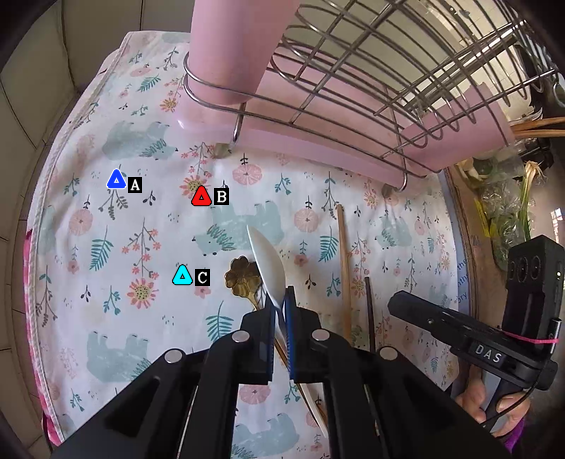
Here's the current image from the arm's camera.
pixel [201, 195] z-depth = 15.0 centimeters
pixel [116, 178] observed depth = 12.5 centimeters
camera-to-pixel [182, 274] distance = 13.4 centimeters
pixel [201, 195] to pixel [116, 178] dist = 7.1 centimeters
